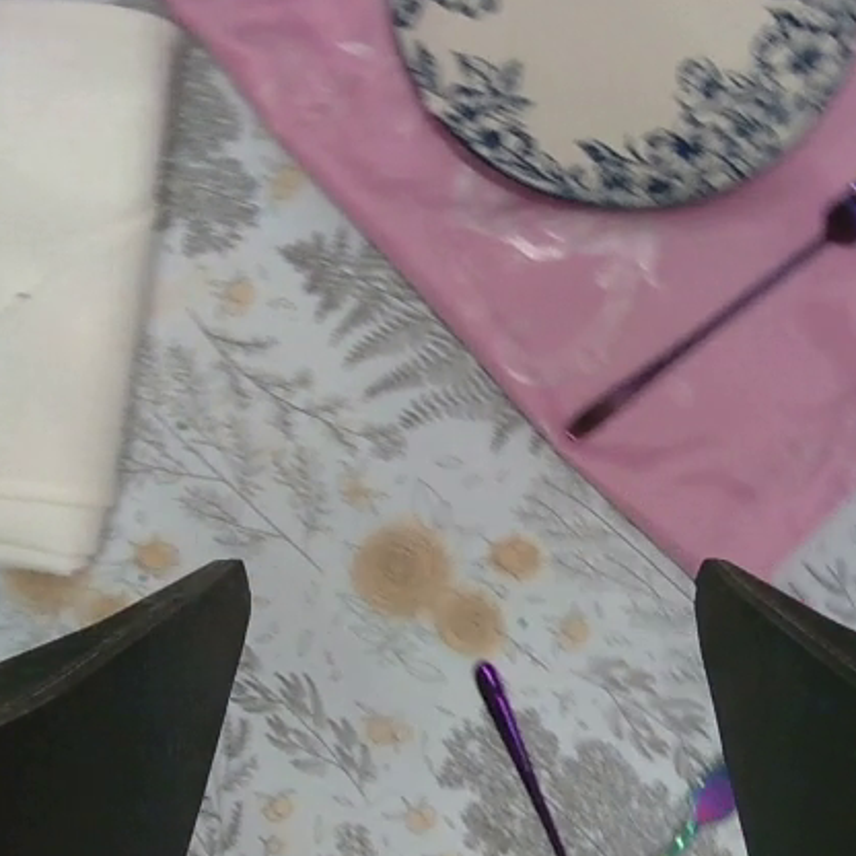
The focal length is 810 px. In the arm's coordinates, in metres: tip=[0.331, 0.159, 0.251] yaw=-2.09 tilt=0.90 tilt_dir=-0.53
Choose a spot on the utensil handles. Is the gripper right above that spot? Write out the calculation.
Utensil handles: pixel (536, 787)
Where the gripper would land: (473, 530)
Offset right in the image ≈ 0.029 m
Offset up in the image ≈ -0.124 m
Image right, in the arm's axes = (cos(yaw), sin(yaw)) = (cos(-2.09), sin(-2.09)) = (-0.496, -0.868)
Image up, in the arm's axes = (-sin(yaw), cos(yaw)) = (0.868, -0.496)
Move = offset right * image right + offset up * image up = 0.029 * (-0.496, -0.868) + (-0.124) * (0.868, -0.496) = (-0.122, 0.036) m
Target = tip + move = (0.331, 0.159) + (-0.122, 0.036) = (0.209, 0.195) m
Distance to move = sqrt((-0.122)^2 + 0.036^2) = 0.127 m
Lined up (within 0.02 m)? 0.127 >= 0.02, so no
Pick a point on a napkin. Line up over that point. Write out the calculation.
Napkin: pixel (40, 282)
Where the gripper would land: (473, 530)
Offset right in the image ≈ -0.190 m
Offset up in the image ≈ 0.110 m
Image right, in the arm's axes = (cos(yaw), sin(yaw)) = (cos(-2.09), sin(-2.09)) = (-0.496, -0.868)
Image up, in the arm's axes = (-sin(yaw), cos(yaw)) = (0.868, -0.496)
Move = offset right * image right + offset up * image up = -0.190 * (-0.496, -0.868) + 0.110 * (0.868, -0.496) = (0.190, 0.110) m
Target = tip + move = (0.331, 0.159) + (0.190, 0.110) = (0.521, 0.269) m
Distance to move = sqrt(0.190^2 + 0.110^2) = 0.220 m
Already lined up (within 0.02 m)? 0.220 >= 0.02, so no
